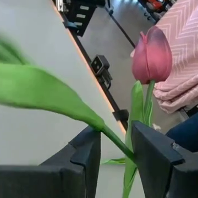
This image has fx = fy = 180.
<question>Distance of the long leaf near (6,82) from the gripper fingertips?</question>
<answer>2.6 inches</answer>
